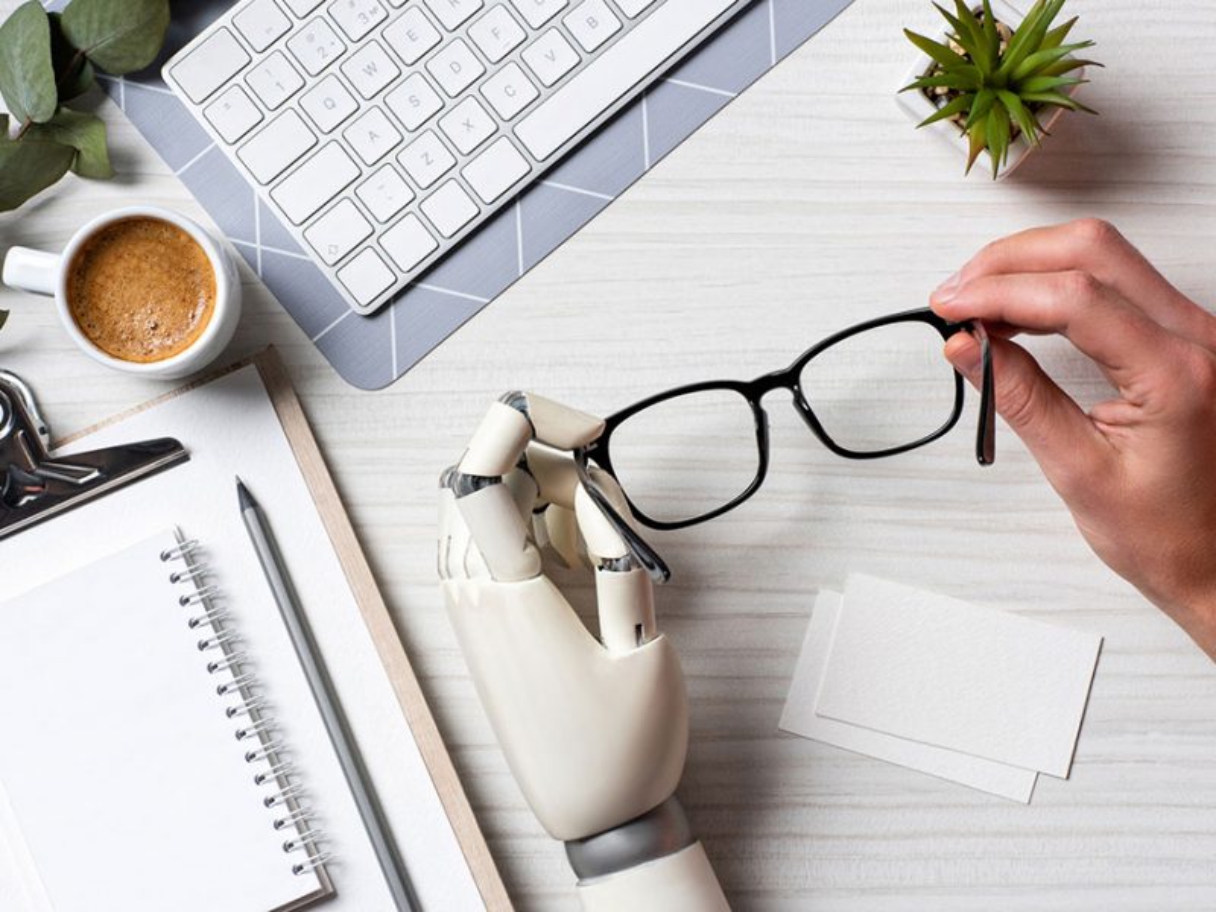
the stack of white cards @ (941, 687) overall length (cm): 9.5
est. length of the notebook spiral binding @ (245, 707) (cm): 11.8
the eyeglasses @ (830, 400) vs the keyboard key @ (315, 183) bigger: eyeglasses
